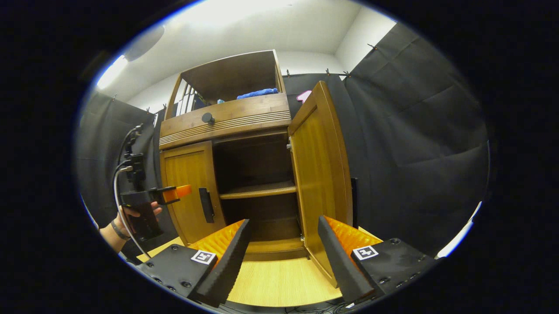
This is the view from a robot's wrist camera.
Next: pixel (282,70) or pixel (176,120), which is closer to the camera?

Pixel (176,120).

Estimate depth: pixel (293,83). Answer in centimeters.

112.7 cm.

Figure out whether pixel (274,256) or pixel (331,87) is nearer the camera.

Pixel (274,256).

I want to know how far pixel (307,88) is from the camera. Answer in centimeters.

111.0 cm.

